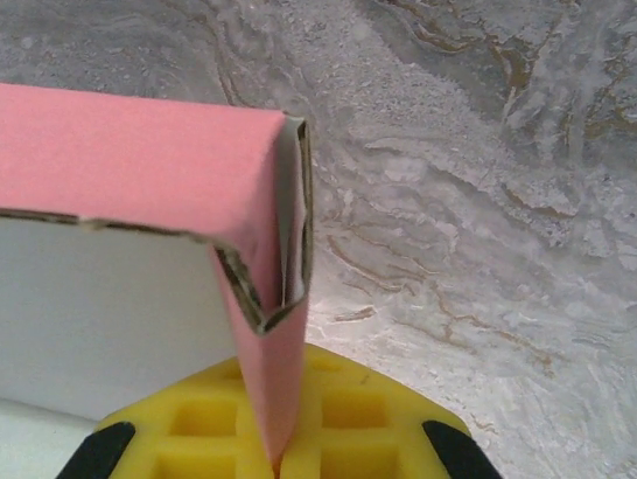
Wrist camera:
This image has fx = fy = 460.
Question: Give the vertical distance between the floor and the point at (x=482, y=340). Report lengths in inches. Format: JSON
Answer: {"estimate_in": 0.0}

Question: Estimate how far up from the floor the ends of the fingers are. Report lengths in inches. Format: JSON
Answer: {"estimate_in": 7.4}

